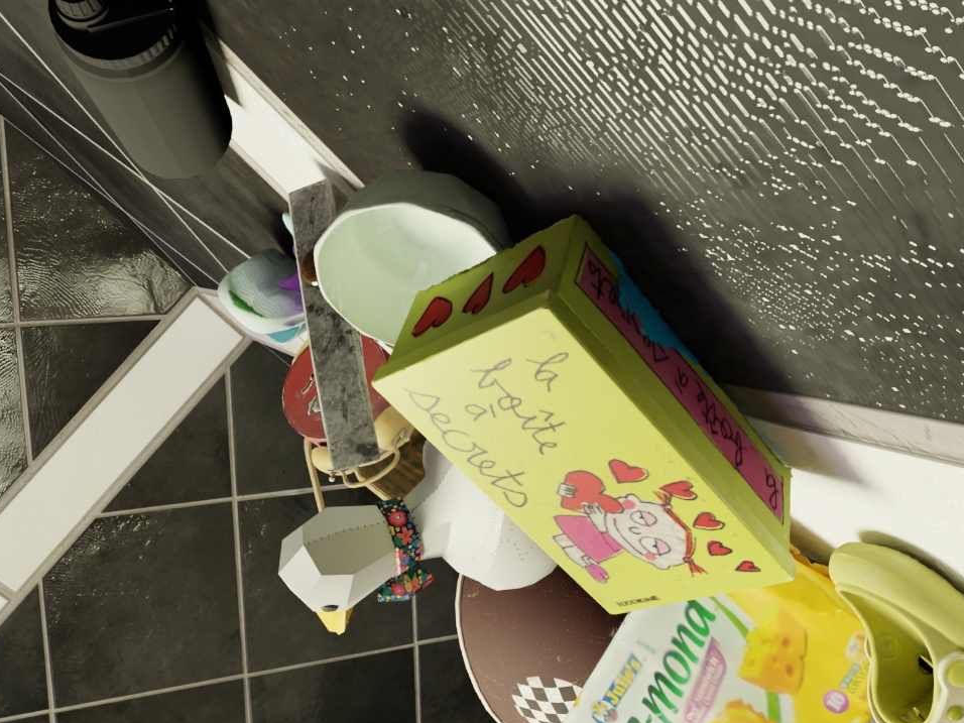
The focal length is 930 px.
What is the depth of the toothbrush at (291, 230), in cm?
88.8
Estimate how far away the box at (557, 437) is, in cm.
49.9
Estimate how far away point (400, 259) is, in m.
0.50
